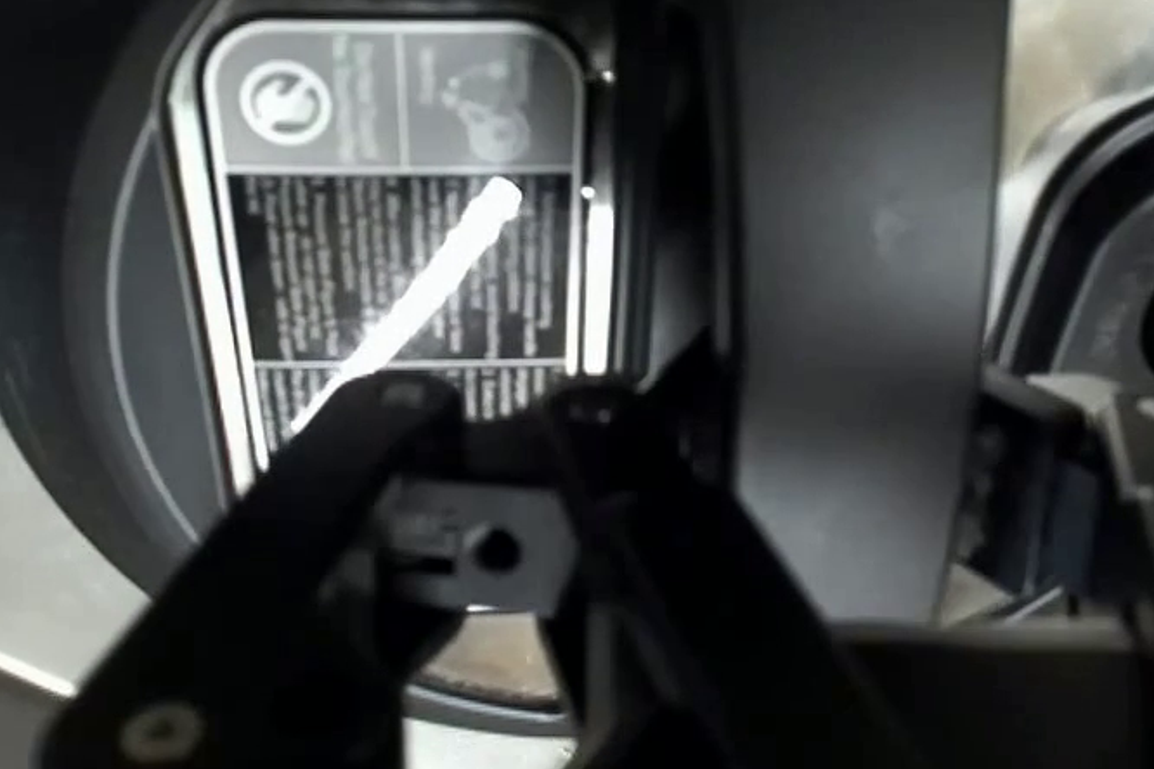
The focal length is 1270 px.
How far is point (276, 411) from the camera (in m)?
0.179
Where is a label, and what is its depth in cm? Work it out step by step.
Position in the image: (395, 127)
Opposite edges: (223, 244), (581, 194)
Apparent size = sqrt((581 - 223)**2 + (244 - 194)**2) = 361 px
Physical size ~ 4.8 cm
Distance = focal length * physical size / apparent size = 1270 * 4.8 / 361 = 16.9 cm
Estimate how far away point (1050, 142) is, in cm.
17.1
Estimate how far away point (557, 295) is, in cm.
17.3
